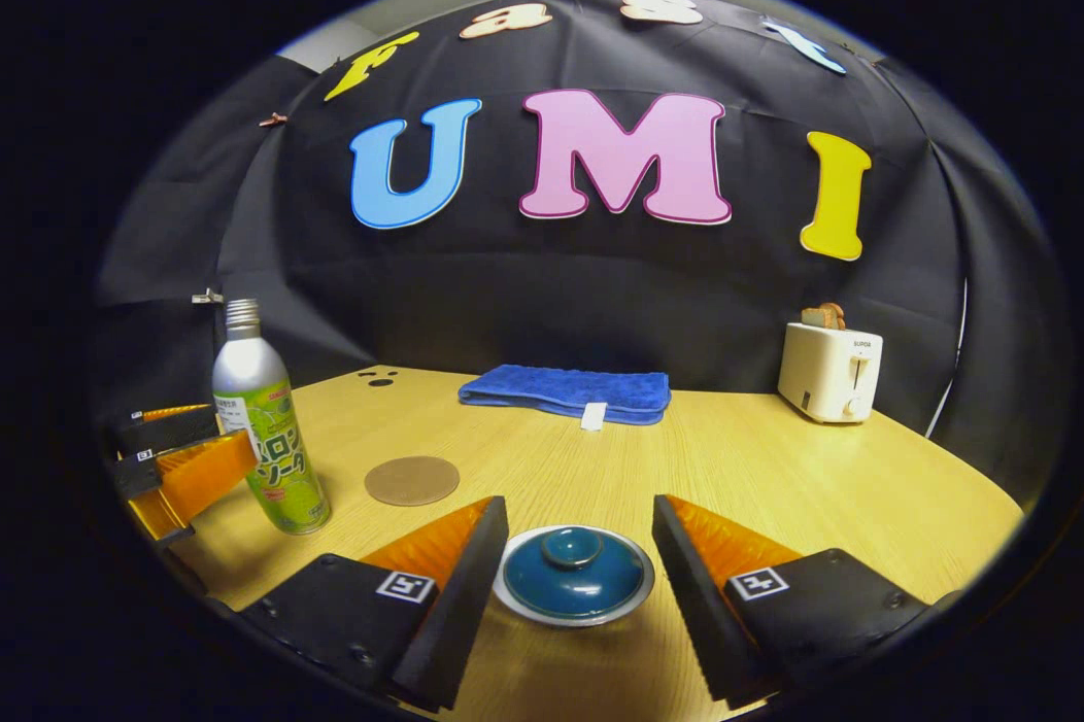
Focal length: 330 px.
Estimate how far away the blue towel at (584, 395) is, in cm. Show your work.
Actual size ≈ 36.6 cm
Edge pixels: (461, 388), (669, 400)
Apparent size = sqrt((669 - 461)^2 + (400 - 388)^2) = 208 px
Distance = focal length * actual size / apparent size = 330 * 36.6 / 208 = 58.1 cm
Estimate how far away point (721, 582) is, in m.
0.070
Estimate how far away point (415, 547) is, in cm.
8.8
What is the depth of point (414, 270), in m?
0.607
